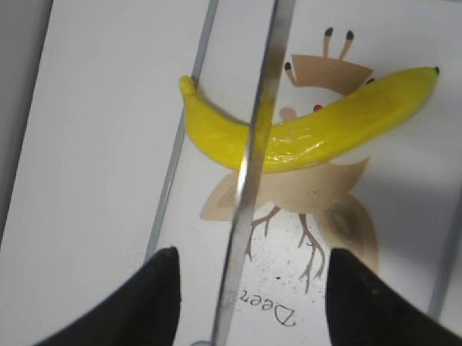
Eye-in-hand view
Question: Judging by the photo, is the blade @ column 280, row 22 left of the gripper fingertips or right of them?
Answer: right

Question: Seen in this image, does the gripper lie right or left of the banana @ column 305, row 141?
Answer: left

Question: If the camera-carrying gripper advances 0.072 meters, do the fingertips travel past the point even with the banana @ column 305, row 141? (Y/N)
Answer: N

Question: Compared with the blade @ column 280, row 22, is the banana @ column 305, row 141 down or up in the picture?
Answer: down

